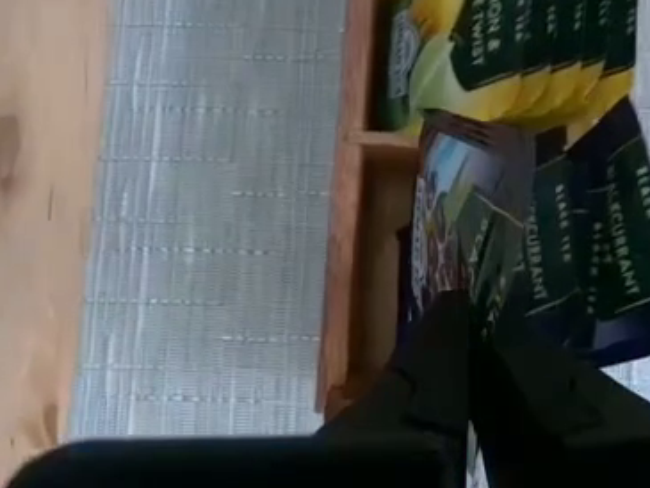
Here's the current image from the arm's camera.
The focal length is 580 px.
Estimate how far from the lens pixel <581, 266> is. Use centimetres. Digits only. 13.3
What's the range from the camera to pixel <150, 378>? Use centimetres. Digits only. 22.8
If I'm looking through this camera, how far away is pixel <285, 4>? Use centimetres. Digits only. 23.1
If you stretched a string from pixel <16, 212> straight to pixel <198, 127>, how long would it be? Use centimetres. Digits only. 7.6
